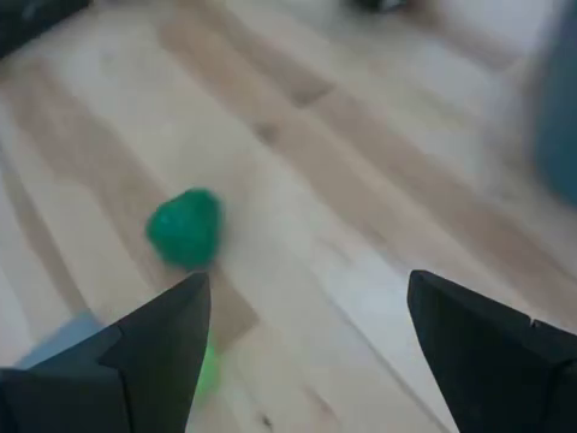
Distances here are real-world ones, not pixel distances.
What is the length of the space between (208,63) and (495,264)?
0.297 metres

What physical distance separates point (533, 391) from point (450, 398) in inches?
1.09

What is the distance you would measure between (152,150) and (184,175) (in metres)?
0.042

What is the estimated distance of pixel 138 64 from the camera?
0.380 m

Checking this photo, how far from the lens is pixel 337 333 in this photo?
24.6 centimetres

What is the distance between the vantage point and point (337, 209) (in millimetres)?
284

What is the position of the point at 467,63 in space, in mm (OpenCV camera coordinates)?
(149, -128, 331)

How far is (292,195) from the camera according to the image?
0.294 meters

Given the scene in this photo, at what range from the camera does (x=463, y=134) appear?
0.301 m

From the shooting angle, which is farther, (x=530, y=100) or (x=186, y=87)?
(x=186, y=87)

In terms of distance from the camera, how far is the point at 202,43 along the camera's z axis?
0.383m

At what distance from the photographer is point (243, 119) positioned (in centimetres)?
33.3

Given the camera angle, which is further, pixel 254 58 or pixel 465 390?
pixel 254 58

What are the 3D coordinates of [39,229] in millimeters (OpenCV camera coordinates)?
(-203, 10, 307)

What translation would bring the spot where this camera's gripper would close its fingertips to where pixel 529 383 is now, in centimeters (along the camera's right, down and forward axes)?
(3.3, 0.8, -4.6)

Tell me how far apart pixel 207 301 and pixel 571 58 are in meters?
0.234

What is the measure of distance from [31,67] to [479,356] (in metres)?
0.483

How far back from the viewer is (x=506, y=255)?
0.256 m

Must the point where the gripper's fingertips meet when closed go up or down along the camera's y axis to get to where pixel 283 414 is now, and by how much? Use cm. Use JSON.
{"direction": "down", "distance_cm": 9.7}

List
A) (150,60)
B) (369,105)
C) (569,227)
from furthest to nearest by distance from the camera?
(150,60), (369,105), (569,227)

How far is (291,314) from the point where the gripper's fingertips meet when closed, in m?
0.152

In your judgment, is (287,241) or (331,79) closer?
(287,241)

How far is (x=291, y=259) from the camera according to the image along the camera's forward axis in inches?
10.67

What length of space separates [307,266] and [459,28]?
0.258 m

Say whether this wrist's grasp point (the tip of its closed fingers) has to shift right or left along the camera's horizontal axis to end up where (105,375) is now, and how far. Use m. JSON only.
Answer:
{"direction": "left", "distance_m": 0.032}

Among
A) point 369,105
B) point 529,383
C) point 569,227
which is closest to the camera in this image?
point 529,383

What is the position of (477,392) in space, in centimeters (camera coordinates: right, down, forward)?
(3.7, 3.4, 7.7)
